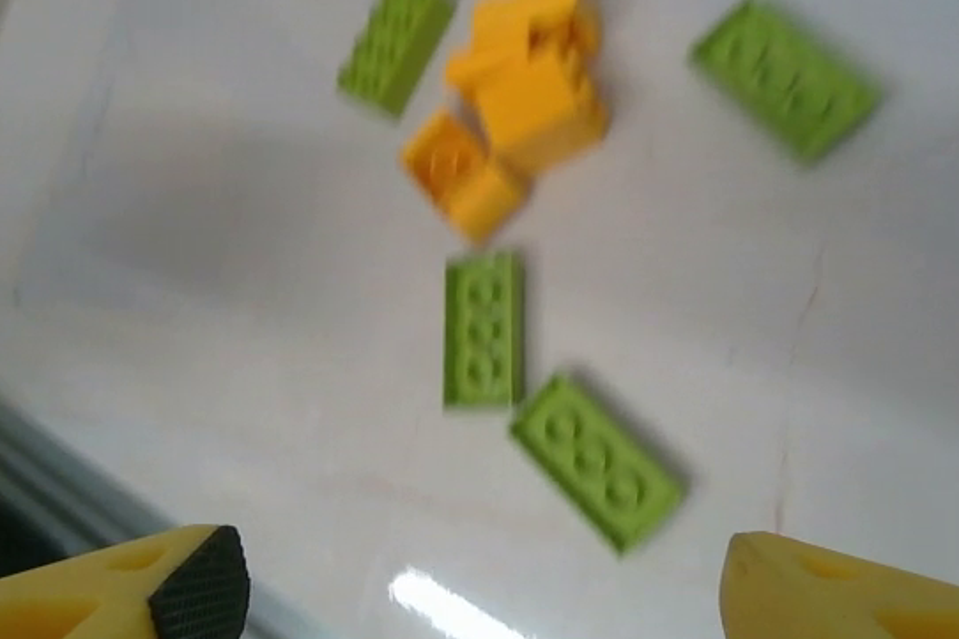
1. If the green lego at (409, 20) and the green brick at (609, 475) traded places, would the green brick at (609, 475) end up to the left or right of the green lego at (409, 20)?
left
2. If the photo were read like a map with north at the top, which of the green lego at (409, 20) or the green brick at (609, 475) would be further north?
the green lego
3. If a crop box centered on the green lego at (409, 20) were slid until it was centered on the green brick at (609, 475), would it slide right or left?
right
4. After a quarter turn clockwise of the image, which of the green brick at (609, 475) or the green lego at (409, 20) lies closer to the left edge?
the green brick
